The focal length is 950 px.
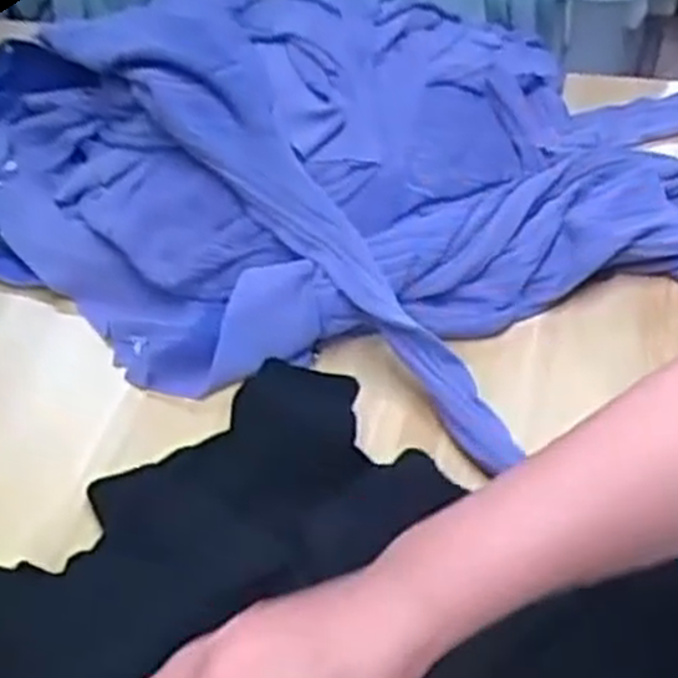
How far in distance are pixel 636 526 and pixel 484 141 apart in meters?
0.595

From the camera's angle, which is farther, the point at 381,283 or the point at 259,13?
the point at 259,13

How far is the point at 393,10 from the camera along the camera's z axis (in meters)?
0.933

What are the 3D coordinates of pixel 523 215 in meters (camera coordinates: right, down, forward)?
(0.157, -0.105, 0.810)

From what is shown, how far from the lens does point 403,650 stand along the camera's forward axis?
34.1cm

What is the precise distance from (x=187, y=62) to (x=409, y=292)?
293 mm

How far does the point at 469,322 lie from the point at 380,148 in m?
0.172

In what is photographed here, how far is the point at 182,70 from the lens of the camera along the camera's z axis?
0.857 m

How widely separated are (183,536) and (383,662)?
10.01 inches

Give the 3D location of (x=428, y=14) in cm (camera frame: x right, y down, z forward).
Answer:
(8.7, -31.3, 93.5)

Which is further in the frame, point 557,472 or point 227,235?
point 227,235

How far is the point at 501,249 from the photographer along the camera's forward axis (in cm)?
79.1

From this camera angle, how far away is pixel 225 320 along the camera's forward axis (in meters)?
0.759

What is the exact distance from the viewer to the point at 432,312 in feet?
2.573

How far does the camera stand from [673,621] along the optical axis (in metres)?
0.546

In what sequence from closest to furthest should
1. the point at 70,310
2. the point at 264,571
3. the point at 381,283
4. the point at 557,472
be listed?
1. the point at 557,472
2. the point at 264,571
3. the point at 381,283
4. the point at 70,310

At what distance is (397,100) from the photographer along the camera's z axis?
852mm

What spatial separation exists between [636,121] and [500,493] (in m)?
0.736

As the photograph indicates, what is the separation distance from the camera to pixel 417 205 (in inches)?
33.03

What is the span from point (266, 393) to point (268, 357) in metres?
0.121

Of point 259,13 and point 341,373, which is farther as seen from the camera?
point 259,13

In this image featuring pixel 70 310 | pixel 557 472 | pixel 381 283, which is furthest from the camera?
pixel 70 310

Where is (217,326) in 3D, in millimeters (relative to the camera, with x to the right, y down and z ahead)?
(-95, -9, 756)
